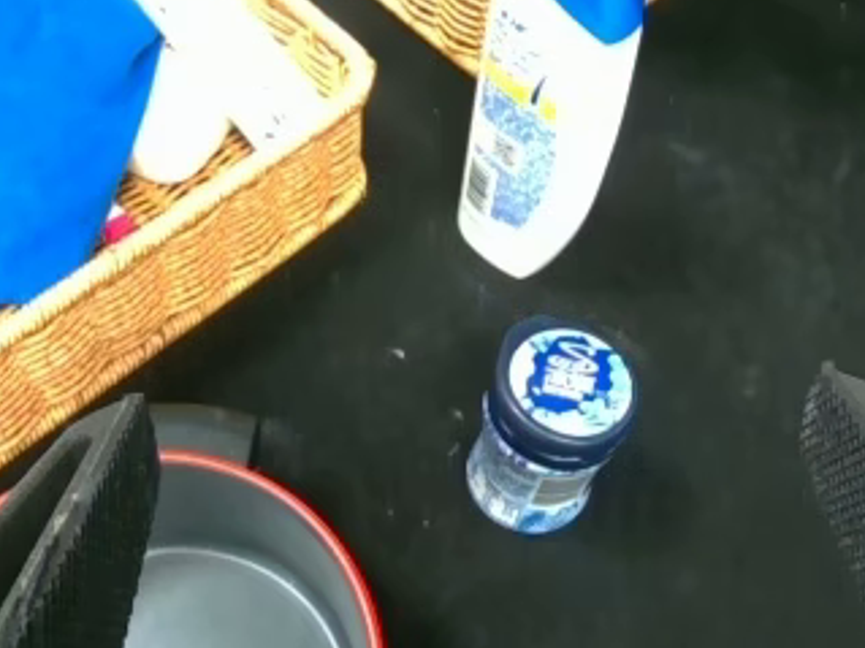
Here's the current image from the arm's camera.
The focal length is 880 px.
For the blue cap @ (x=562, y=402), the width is 4.5 cm.
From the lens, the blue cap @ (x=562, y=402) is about 27.7 cm away.
